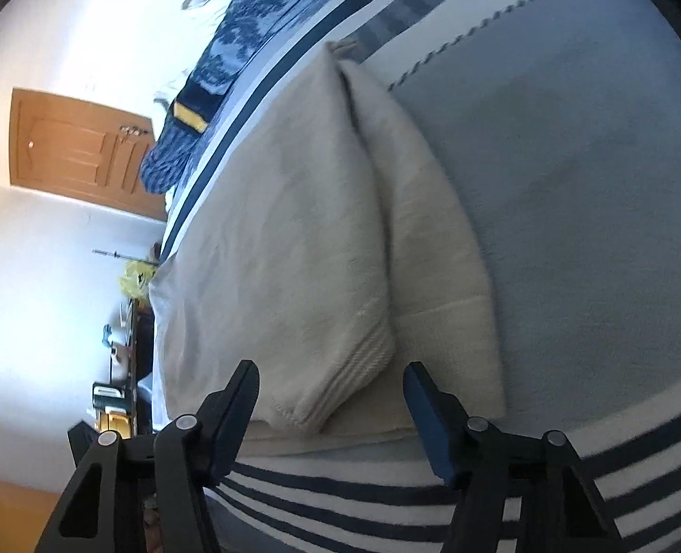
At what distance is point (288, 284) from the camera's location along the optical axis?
0.553 feet

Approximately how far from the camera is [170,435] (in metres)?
0.061

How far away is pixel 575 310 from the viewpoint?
81 millimetres

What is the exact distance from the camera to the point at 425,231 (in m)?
0.127

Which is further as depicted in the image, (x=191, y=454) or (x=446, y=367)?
(x=446, y=367)

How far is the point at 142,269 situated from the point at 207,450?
180.7cm

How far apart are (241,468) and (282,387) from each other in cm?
15.3

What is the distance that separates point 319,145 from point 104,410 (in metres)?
1.602

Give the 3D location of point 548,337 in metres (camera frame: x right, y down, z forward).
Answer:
(0.079, 0.022, 0.087)

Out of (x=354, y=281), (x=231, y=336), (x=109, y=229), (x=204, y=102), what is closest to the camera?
(x=354, y=281)

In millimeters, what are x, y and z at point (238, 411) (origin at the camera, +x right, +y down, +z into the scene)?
(-34, 45, 85)

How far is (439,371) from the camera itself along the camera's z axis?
112mm

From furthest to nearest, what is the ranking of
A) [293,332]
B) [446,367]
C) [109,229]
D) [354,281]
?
[109,229]
[293,332]
[354,281]
[446,367]

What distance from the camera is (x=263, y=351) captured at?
0.584 feet

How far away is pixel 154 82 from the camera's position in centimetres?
122.0

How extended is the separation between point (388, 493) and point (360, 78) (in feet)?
0.878

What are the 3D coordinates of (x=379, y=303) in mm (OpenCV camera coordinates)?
(17, 12, 127)

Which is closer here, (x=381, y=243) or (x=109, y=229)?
(x=381, y=243)

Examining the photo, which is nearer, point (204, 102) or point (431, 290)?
point (431, 290)

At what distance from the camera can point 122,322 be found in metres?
1.391

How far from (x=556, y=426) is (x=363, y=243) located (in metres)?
0.117

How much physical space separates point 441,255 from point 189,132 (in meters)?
0.976

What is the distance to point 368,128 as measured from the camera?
0.526ft
